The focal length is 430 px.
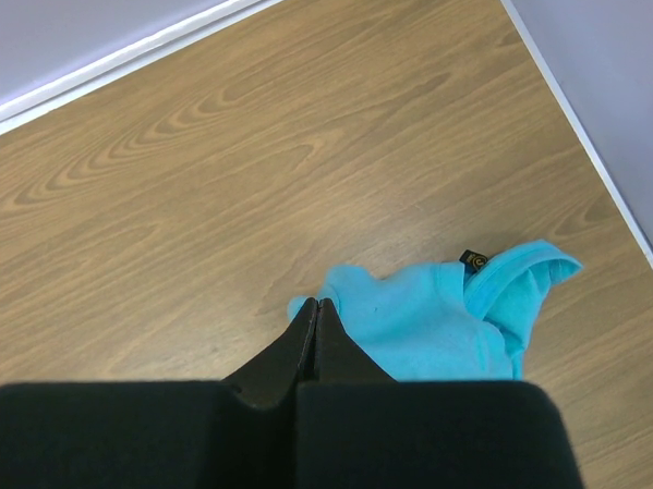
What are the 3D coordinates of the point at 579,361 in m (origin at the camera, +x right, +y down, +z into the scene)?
(0.206, 0.095, 0.340)

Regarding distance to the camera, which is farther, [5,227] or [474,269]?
[5,227]

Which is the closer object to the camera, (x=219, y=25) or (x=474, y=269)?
(x=474, y=269)

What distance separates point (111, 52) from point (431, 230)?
1.060ft

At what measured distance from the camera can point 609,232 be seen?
351 millimetres

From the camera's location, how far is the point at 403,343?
1.011 feet

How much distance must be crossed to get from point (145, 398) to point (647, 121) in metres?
0.424

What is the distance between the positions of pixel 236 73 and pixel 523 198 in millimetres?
272

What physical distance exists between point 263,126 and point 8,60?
8.30 inches

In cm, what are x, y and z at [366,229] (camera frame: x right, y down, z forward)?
(3.4, -1.3, 36.0)

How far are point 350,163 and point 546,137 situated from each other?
17.0 centimetres

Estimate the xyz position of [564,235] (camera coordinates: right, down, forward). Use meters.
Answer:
(0.199, -0.007, 0.352)

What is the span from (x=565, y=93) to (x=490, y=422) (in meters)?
0.441

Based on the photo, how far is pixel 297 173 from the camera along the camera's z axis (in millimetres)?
368

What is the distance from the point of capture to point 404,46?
1.237 ft

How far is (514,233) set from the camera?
13.94 inches

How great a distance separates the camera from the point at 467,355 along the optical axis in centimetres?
30.2

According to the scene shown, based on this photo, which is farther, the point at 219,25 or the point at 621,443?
the point at 219,25

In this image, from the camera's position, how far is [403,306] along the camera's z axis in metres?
0.327

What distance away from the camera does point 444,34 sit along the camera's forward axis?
0.377m

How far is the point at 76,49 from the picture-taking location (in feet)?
1.220
